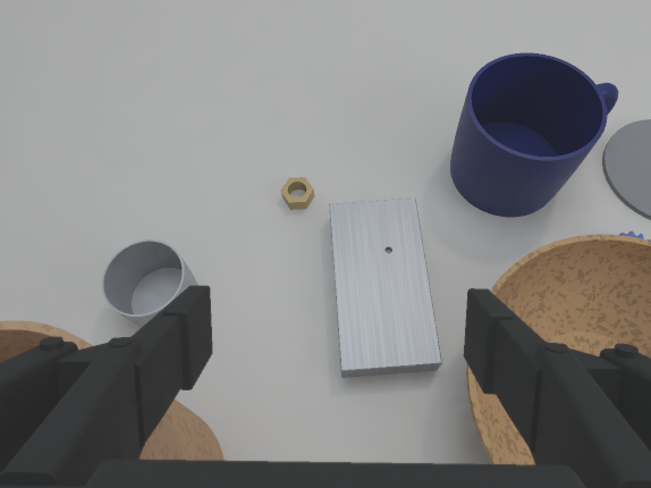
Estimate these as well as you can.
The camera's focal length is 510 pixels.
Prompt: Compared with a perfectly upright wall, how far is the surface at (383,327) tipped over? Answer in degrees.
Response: 90°

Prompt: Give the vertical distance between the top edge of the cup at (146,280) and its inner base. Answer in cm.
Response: 4 cm

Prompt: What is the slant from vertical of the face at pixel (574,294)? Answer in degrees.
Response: 48°

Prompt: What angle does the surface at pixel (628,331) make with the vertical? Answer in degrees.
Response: 56°

